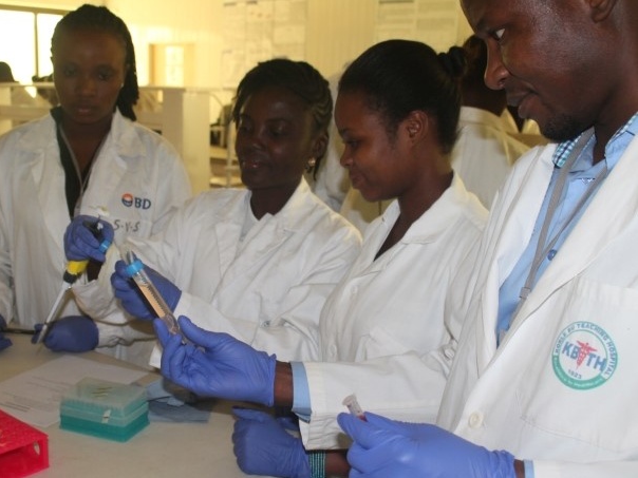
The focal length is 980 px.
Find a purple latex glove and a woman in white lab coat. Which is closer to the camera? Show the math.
Purple latex glove: at (216, 364), depth: about 137.7 cm
Woman in white lab coat: at (250, 228), depth: about 178.9 cm
Depths: 137.7 < 178.9
Closer: purple latex glove
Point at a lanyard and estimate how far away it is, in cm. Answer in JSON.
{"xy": [551, 213], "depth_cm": 126.9}
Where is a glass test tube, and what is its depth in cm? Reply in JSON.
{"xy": [149, 290], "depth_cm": 143.7}
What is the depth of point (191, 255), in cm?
181.1
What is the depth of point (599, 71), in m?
1.140
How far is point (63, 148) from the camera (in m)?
2.049
